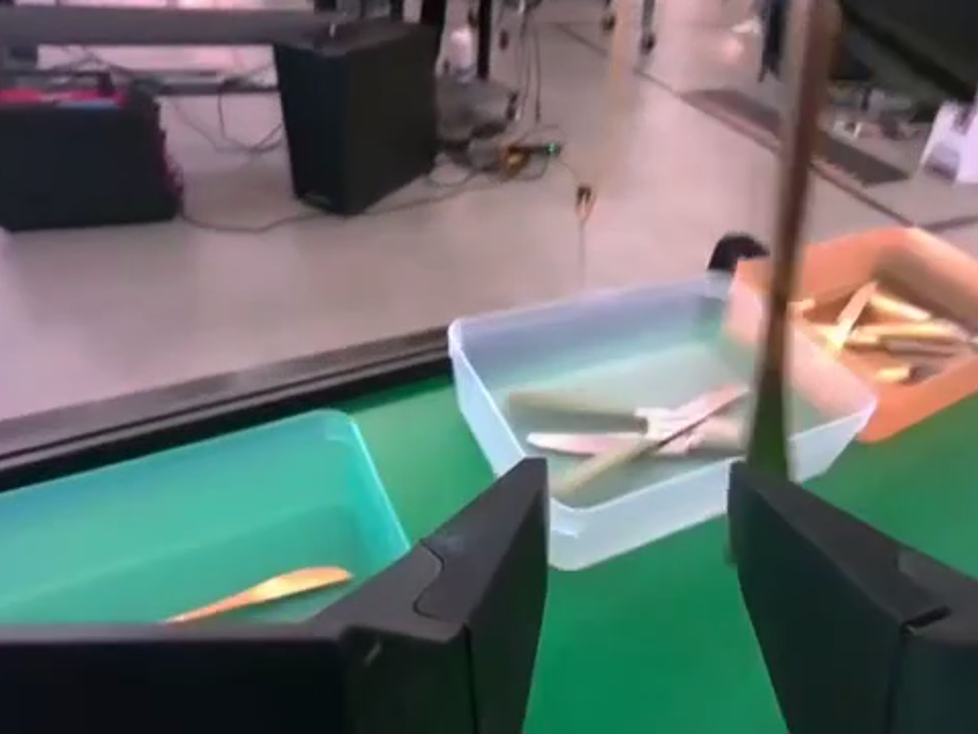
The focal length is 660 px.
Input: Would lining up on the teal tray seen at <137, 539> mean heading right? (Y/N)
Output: N
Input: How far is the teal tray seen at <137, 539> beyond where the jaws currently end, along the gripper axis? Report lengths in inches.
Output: roughly 8.3in
